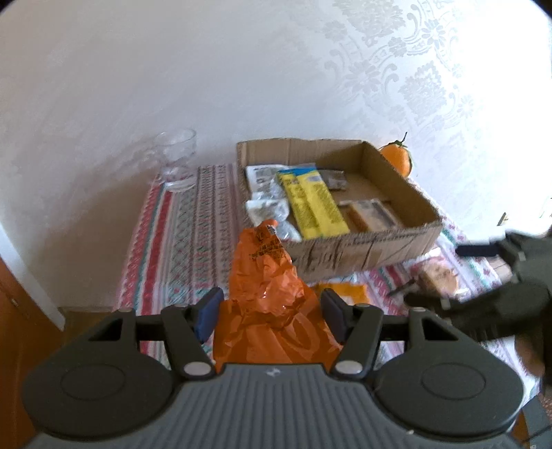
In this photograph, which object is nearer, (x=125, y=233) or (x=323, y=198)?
(x=323, y=198)

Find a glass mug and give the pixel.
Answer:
(178, 161)

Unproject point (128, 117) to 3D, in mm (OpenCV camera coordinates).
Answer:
(-271, -214, 393)

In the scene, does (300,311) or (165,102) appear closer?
(300,311)

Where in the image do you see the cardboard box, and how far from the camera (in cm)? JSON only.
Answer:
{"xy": [362, 249], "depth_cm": 27.0}

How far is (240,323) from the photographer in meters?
0.123

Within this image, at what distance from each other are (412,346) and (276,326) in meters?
0.071

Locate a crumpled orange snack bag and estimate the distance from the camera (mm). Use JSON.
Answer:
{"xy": [269, 294], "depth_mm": 136}

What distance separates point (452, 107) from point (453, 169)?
204 millimetres

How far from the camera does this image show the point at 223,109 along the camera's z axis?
430 mm

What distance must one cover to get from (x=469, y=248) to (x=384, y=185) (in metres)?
0.226

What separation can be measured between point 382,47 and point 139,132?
51.1 cm

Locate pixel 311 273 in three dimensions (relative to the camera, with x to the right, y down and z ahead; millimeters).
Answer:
(42, 46, 281)

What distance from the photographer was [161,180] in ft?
1.431

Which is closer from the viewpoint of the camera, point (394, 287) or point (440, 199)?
point (394, 287)

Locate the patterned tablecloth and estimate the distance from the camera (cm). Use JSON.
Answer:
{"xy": [193, 225], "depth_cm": 36.8}

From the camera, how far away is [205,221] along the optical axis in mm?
376

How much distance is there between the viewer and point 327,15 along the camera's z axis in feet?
1.100

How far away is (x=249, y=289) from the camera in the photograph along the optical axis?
14.0cm

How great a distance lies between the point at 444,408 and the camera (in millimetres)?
38

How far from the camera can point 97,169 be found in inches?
17.27
